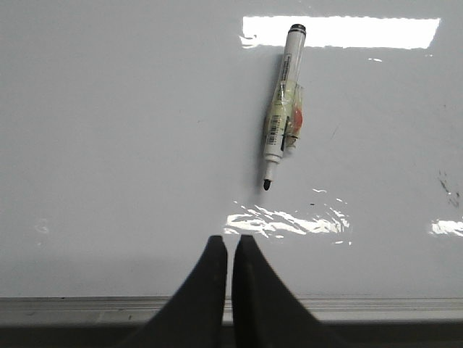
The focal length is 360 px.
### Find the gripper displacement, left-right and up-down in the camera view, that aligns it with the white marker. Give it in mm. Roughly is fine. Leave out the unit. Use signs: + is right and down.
(43, -17)

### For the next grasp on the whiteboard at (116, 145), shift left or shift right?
left

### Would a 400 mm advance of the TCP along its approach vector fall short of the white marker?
no

